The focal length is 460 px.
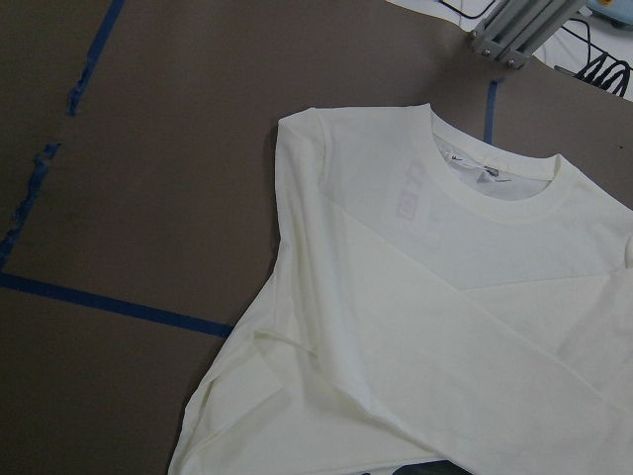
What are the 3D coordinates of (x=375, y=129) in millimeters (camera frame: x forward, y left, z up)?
(463, -59, 112)

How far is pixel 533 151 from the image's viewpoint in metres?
0.51

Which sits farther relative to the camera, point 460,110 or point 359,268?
point 460,110

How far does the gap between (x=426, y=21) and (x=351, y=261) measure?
0.31 metres

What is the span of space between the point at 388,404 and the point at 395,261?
0.12 meters

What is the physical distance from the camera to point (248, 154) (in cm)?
41.6

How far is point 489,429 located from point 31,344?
1.219 feet

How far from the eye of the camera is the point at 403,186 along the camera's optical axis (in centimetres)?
45.2

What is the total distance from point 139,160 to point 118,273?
9.8 centimetres

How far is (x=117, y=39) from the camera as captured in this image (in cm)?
41.4

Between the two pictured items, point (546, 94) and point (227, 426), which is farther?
point (546, 94)

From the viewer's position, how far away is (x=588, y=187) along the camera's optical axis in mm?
521

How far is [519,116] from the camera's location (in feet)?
1.72

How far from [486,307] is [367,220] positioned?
0.14 meters

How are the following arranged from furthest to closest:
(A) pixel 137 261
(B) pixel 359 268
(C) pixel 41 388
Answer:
1. (B) pixel 359 268
2. (A) pixel 137 261
3. (C) pixel 41 388

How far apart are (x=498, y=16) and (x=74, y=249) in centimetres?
47.0

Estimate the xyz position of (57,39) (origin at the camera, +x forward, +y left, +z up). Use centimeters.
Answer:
(39.9, 22.6, 17.5)

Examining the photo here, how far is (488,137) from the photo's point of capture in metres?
0.50

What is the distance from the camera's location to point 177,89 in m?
0.42

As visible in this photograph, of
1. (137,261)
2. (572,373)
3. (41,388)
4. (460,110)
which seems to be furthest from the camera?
(460,110)

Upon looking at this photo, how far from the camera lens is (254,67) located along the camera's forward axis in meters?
0.45

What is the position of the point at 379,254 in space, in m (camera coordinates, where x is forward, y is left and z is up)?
(0.422, -0.057, -0.013)

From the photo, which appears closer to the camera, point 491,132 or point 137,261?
point 137,261
